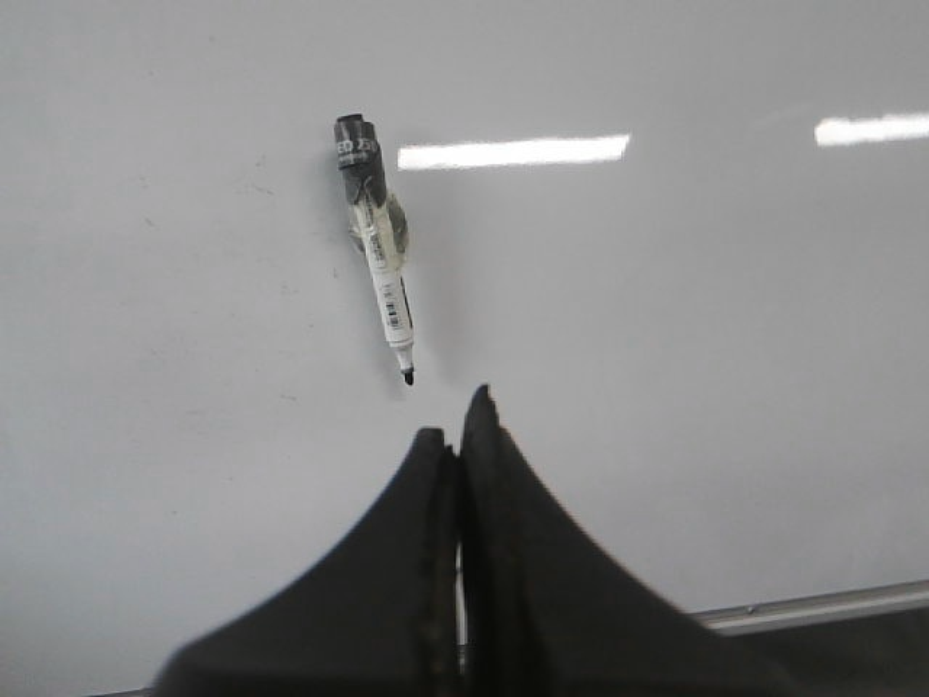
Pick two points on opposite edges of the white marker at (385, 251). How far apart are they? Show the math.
True size ≈ 12.8 cm
Endpoints: (351, 114), (413, 364)
Apparent size = √((413 - 351)² + (364 - 114)²) = 258 px
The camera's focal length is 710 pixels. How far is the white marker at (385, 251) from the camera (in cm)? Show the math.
Distance from the camera = focal length × true size / apparent size = 710 × 12.8 / 258 = 35.2 cm
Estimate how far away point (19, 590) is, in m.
0.37
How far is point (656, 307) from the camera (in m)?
0.40
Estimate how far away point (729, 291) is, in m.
0.41
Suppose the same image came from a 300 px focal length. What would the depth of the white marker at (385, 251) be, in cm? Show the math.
Distance from the camera = focal length × true size / apparent size = 300 × 12.8 / 258 = 14.9 cm
